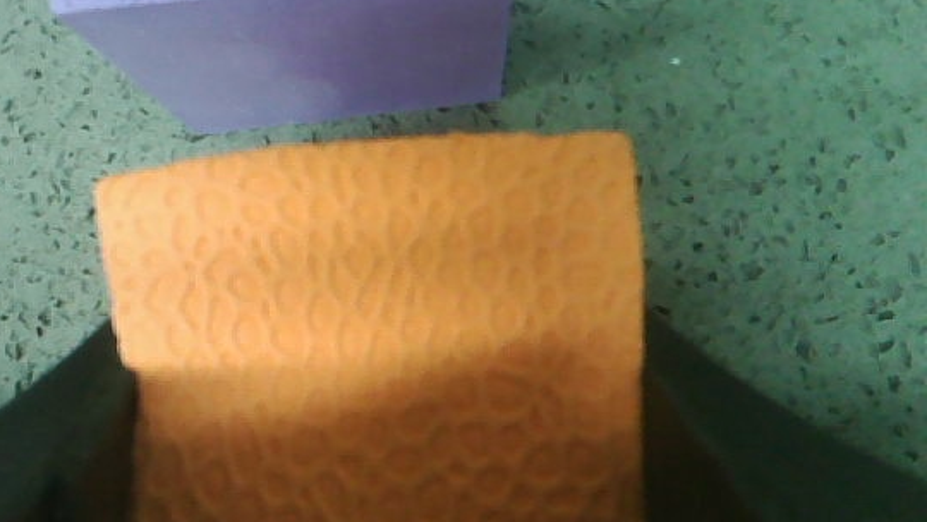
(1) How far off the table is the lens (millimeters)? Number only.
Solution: 154
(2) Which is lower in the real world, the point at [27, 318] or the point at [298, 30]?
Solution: point at [27, 318]
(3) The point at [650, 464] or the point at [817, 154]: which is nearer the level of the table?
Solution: point at [817, 154]
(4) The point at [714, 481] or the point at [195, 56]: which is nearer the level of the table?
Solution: point at [195, 56]
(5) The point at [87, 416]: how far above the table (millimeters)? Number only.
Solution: 74
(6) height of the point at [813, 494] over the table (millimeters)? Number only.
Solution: 77
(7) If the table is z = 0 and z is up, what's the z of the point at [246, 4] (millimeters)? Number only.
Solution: 54
